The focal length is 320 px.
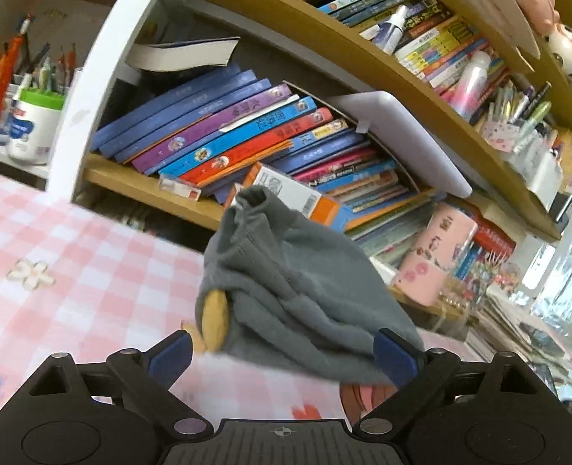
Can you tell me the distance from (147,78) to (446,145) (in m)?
0.513

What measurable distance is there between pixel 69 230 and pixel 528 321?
760mm

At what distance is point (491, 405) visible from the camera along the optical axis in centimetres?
5.5

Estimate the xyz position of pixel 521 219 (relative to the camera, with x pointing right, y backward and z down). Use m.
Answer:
(0.567, -0.609, -0.044)

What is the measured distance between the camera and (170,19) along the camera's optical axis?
1.359ft

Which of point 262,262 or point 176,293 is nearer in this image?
point 262,262

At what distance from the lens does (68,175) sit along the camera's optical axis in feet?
0.970

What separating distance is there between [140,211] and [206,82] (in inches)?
7.71

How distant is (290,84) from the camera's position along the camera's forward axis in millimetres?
412

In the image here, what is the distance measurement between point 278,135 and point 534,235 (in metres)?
0.678

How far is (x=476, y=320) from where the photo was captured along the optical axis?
528mm

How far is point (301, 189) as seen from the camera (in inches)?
15.72

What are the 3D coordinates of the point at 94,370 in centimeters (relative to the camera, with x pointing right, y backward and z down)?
(-5.8, -7.6, 4.0)

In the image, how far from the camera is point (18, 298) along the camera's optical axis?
152mm

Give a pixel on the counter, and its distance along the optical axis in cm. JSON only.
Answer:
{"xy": [29, 239], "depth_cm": 20.8}

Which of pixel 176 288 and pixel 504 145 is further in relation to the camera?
pixel 504 145

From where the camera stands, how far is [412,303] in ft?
1.580

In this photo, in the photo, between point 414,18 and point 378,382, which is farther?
point 414,18
